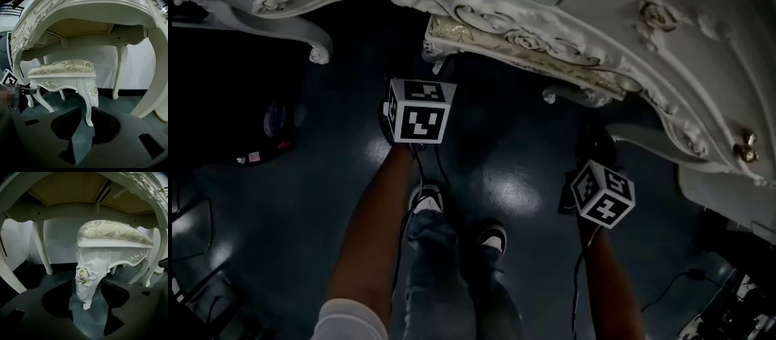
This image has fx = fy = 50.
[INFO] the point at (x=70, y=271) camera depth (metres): 0.54
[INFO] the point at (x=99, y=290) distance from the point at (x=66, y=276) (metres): 0.35
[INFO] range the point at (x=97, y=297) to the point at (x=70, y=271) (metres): 0.38
